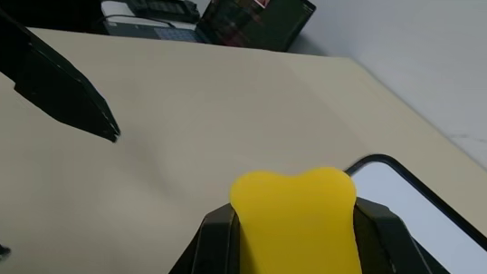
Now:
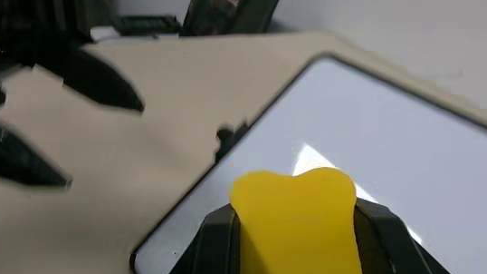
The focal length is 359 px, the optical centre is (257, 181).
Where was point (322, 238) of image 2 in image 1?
moved
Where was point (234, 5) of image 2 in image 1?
[262, 9]
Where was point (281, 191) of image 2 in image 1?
moved
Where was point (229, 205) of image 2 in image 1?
on the gripper
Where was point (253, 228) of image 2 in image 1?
moved
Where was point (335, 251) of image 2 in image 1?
moved
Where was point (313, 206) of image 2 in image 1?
moved
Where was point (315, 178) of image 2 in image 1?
moved
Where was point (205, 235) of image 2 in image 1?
on the gripper
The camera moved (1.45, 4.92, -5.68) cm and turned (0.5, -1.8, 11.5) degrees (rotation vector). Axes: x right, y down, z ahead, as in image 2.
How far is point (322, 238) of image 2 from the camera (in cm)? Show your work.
Same point in image 1: it moved, so can't triangulate
Estimated depth ≈ 8.9 cm
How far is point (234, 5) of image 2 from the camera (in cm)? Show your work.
Same point in image 1: (262, 9)
Lens distortion: small
With the camera's turn undone = (262, 9) rotated by (-0.5, 1.8, -11.5) degrees = (239, 14)
Disparity in y = 14 - 5 = 9 px, too small to triangulate
Estimated depth ≈ 82.5 cm
